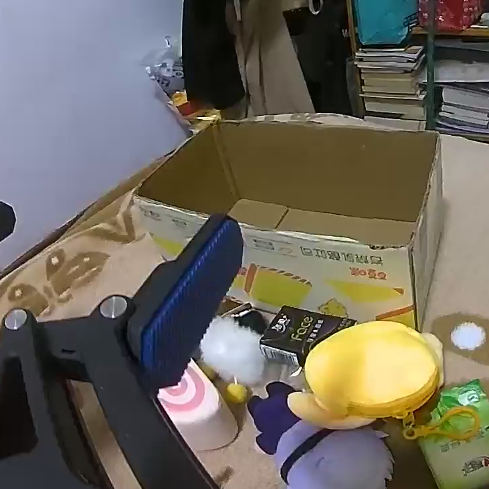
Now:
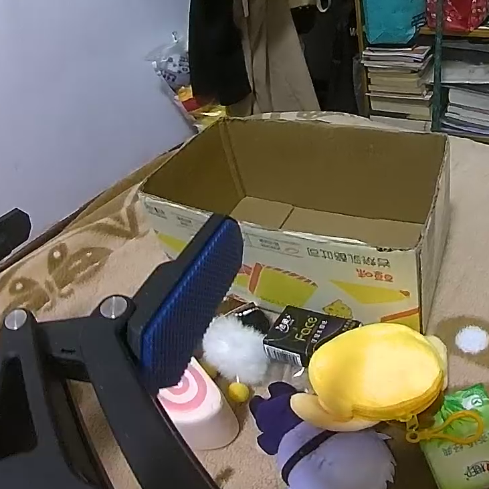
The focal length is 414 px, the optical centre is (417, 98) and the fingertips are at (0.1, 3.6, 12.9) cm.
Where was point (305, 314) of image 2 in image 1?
[301, 314]
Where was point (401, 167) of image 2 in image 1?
[393, 166]
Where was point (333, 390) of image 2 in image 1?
[330, 388]
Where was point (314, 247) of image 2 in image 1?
[308, 246]
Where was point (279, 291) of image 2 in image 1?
[274, 291]
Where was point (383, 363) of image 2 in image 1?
[380, 361]
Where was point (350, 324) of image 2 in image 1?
[346, 323]
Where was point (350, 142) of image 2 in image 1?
[342, 143]
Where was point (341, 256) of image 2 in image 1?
[334, 255]
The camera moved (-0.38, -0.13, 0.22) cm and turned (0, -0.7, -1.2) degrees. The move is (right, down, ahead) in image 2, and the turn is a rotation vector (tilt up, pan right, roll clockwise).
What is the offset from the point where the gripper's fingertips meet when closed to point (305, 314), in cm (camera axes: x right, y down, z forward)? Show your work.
In image 1: (301, 314)
Lens distortion: too large to triangulate
Depth ≈ 27.9 cm
Right of the camera ≈ -8.6 cm
Down from the camera ≈ 16.6 cm
From the fingertips = (right, down, depth) - fingertips = (-8.6, 16.6, 27.9) - (0.1, 3.6, 12.9) = (-8.7, 13.0, 15.0) cm
Would the fingertips close on that exact spot? no
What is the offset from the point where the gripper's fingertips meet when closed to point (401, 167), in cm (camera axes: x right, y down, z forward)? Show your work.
In image 1: (393, 166)
Lens distortion: small
Corrected for the turn = (393, 166) rotated by (0, 0.7, 1.2) degrees = (397, 165)
Shift in x = 397 - 401 = -4 px, too small to triangulate
Depth ≈ 37.9 cm
Right of the camera = (x - centre x) · depth / focal length = (401 - 417) · 37.9 / 414 = -1.5 cm
Down from the camera = (y - centre y) · depth / focal length = (167 - 98) · 37.9 / 414 = 6.3 cm
From the fingertips = (right, down, depth) - fingertips = (-1.5, 6.3, 37.9) - (0.1, 3.6, 12.9) = (-1.6, 2.7, 25.0) cm
Would the fingertips close on that exact spot? no
